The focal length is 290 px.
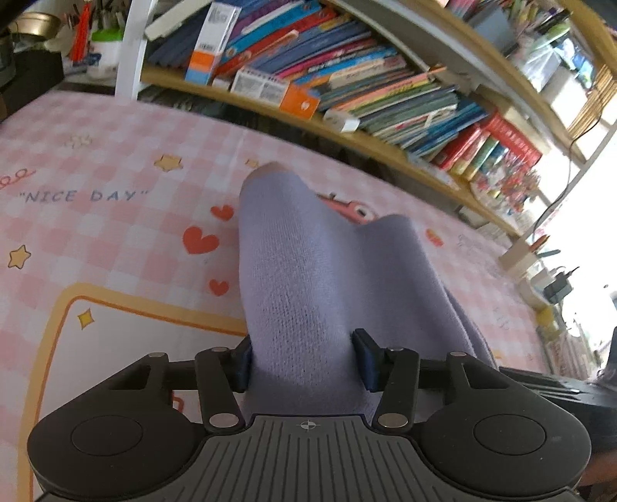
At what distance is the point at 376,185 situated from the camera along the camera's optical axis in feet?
1.523

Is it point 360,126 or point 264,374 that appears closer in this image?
point 264,374

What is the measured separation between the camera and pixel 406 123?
49.2cm

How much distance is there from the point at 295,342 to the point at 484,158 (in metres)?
0.712

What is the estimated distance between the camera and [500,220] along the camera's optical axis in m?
0.589

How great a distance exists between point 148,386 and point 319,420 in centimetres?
5.1

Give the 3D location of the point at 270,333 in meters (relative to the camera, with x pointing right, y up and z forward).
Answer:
(-0.016, -0.028, 0.119)

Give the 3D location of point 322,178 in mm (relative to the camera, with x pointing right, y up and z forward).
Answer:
(18, 126, 402)

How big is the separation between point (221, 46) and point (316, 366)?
1.558 ft

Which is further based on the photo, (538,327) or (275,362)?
(538,327)

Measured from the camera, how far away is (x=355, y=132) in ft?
1.590

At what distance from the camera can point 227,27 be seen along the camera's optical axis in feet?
1.023

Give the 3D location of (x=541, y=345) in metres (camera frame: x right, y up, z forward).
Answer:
(0.444, -0.150, 0.405)

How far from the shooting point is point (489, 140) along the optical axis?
551mm

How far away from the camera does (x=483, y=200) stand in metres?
0.586

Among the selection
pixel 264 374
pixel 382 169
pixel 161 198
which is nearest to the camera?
pixel 264 374

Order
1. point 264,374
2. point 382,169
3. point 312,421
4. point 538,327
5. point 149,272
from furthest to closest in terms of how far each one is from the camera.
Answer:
1. point 382,169
2. point 538,327
3. point 149,272
4. point 264,374
5. point 312,421

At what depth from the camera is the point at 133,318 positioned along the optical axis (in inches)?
7.00

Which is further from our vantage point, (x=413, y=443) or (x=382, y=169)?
(x=382, y=169)

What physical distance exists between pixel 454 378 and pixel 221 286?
0.624 ft

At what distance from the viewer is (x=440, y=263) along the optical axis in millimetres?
400

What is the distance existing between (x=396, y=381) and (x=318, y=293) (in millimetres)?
63

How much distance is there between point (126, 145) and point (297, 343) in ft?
1.090
